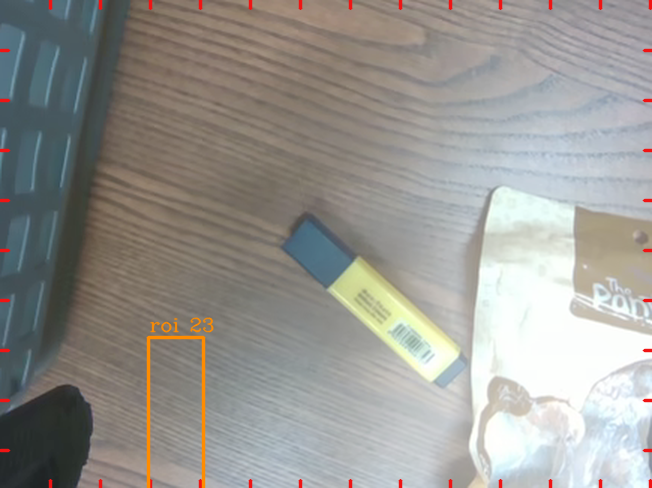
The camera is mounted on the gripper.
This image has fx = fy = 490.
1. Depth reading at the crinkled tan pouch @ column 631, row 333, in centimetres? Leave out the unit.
21.8
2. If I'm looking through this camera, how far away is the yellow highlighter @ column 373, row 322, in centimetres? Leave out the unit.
25.5
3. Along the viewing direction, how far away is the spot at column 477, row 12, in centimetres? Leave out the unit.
24.2
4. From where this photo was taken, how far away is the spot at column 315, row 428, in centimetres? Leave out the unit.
28.5
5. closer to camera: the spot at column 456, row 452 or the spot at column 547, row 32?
spot at column 547, row 32
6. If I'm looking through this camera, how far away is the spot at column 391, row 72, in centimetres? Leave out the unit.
25.2
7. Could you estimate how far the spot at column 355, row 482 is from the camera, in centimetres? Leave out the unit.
28.6
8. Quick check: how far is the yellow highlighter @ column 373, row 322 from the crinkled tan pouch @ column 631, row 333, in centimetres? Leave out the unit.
12.2
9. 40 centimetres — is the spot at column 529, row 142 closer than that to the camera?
yes
